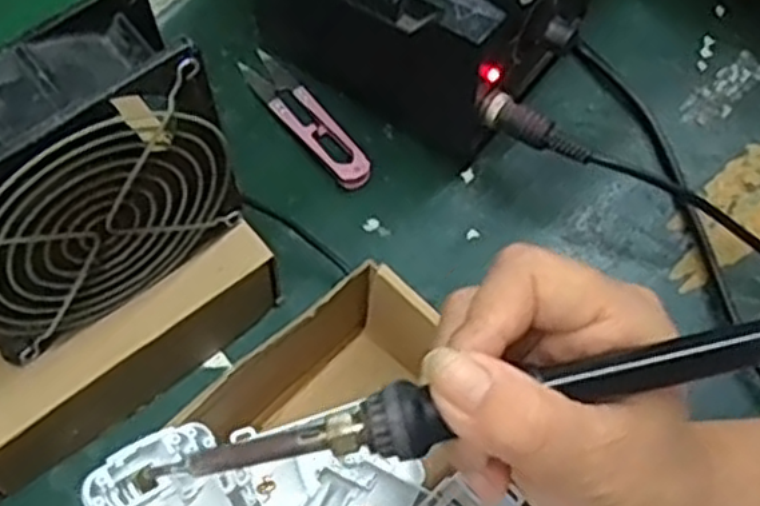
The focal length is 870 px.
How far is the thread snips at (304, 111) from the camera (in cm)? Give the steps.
Endpoints: (242, 62), (357, 190)
Real span ≈ 9.4 cm
Span in pixels = √((357 − 242)² + (190 − 62)²) = 172 px
Distance from the camera = focal length × real span ÷ span in pixels = 870 × 9.4 ÷ 172 = 47.5 cm
